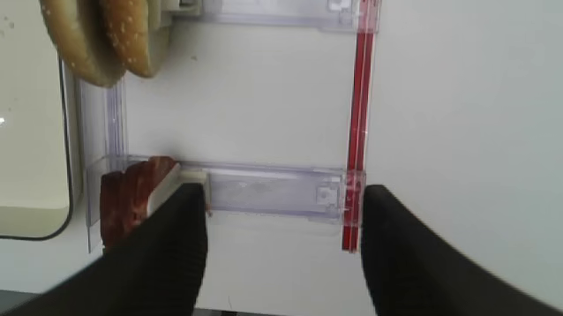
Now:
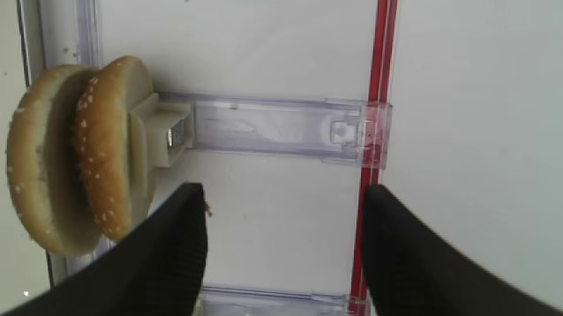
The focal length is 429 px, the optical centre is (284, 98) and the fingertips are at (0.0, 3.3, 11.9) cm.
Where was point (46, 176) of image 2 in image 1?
out of view
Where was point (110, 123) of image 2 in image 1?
out of view
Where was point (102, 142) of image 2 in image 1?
out of view
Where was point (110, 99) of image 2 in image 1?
out of view
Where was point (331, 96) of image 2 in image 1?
out of view
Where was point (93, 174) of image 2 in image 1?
out of view
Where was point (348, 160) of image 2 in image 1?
[344, 27]
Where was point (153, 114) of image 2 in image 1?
out of view
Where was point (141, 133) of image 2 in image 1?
out of view
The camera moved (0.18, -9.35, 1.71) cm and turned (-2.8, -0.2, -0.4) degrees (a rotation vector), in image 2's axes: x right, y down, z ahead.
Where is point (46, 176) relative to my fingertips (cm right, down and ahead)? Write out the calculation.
In image 1: out of view, so can't triangulate
Depth by eye: about 16.8 cm
Right of the camera = (x - centre x) * depth / focal length = (46 - 284) * 16.8 / 429 = -9.3 cm
Down from the camera = (y - centre y) * depth / focal length = (176 - 98) * 16.8 / 429 = 3.1 cm
Offset = (right, down, depth) - fingertips = (-9.3, 3.1, 16.8) - (0.0, 3.3, 11.9) = (-9.3, -0.2, 4.9) cm
Between the fingers? no
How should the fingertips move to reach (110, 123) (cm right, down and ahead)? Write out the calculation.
In image 1: out of view, so can't triangulate
Depth by eye: about 17.0 cm
Right of the camera = (x - centre x) * depth / focal length = (110 - 284) * 17.0 / 429 = -6.9 cm
Down from the camera = (y - centre y) * depth / focal length = (123 - 98) * 17.0 / 429 = 1.0 cm
Offset = (right, down, depth) - fingertips = (-6.9, 1.0, 17.0) - (0.0, 3.3, 11.9) = (-6.9, -2.3, 5.1) cm
Between the fingers? no
